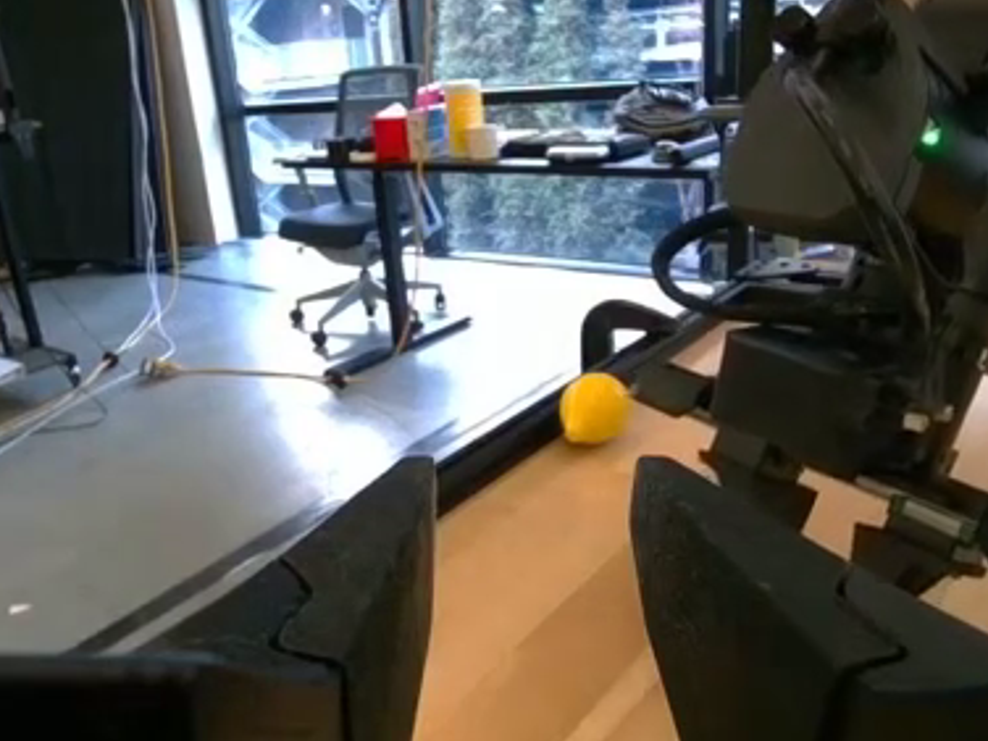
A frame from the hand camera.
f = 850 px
Centering the tool tip on the yellow lemon at (x=597, y=395) calls for a sideways translation of 0.072 metres to the right.
In the pointing direction, the distance still to close between the jaws and the yellow lemon at (x=597, y=395) is 0.388 metres.
